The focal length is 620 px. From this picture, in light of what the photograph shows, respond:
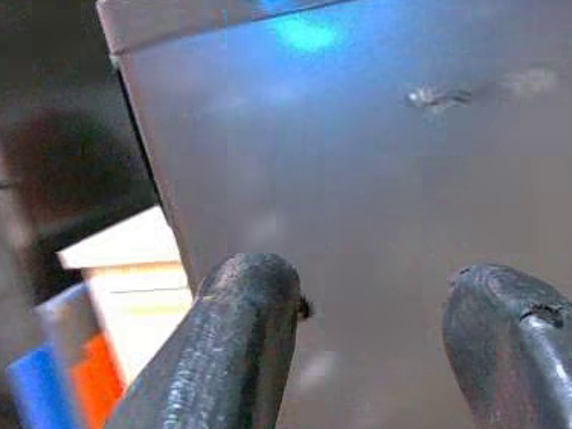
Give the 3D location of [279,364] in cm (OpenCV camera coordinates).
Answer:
(-0.1, 2.0, 8.2)

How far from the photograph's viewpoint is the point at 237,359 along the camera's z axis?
68 millimetres

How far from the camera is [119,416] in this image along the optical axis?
64 millimetres

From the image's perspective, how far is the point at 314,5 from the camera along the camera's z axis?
1.285ft

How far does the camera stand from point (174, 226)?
0.492 meters

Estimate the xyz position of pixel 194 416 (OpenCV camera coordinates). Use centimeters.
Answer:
(-0.9, 2.0, 6.1)

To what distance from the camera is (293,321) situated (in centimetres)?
9.7

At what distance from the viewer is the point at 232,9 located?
1.371 ft

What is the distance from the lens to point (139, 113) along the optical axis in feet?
1.556

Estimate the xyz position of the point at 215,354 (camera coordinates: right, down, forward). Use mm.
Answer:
(-8, 15, 67)

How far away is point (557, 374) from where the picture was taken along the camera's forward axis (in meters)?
0.064

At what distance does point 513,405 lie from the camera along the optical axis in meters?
0.073
